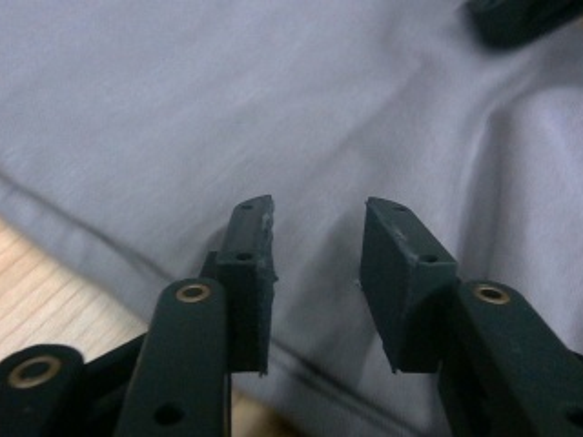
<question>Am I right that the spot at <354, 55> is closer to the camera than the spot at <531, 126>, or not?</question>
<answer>No.</answer>
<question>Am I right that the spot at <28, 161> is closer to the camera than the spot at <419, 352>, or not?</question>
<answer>No.</answer>
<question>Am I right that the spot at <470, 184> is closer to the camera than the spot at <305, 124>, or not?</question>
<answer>Yes.</answer>
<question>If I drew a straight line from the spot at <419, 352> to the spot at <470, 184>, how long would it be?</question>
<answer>Approximately 5.6 centimeters.</answer>
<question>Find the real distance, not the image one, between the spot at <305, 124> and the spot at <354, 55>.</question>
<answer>approx 3.5 centimeters</answer>
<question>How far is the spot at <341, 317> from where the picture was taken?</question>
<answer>Estimated at 9.1 centimeters.</answer>
